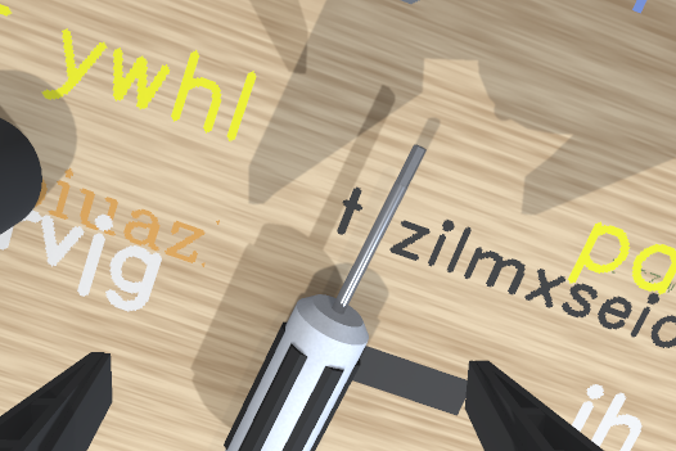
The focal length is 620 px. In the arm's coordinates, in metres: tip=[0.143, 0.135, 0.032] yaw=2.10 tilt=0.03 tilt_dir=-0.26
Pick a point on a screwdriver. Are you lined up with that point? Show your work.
Screwdriver: pixel (307, 370)
Going straight down, the gripper lands at: (296, 271)
Offset right in the picture ≈ 0.004 m
Offset up in the picture ≈ -0.017 m
Picture right, in the arm's axes = (cos(yaw), sin(yaw)) = (cos(2.10), sin(2.10)) = (-0.505, 0.863)
Picture up, in the arm's axes = (-sin(yaw), cos(yaw)) = (-0.863, -0.505)
Move = offset right × picture right + offset up × picture up = 0.004 × (-0.505, 0.863) + (-0.017) × (-0.863, -0.505) = (0.013, 0.012) m
Target = tip + move = (0.143, 0.135) + (0.013, 0.012) = (0.156, 0.147) m
Length of the move = √(0.013² + 0.012²) = 0.018 m
Lined up (within 0.02 m)? 0.018 < 0.02, so yes
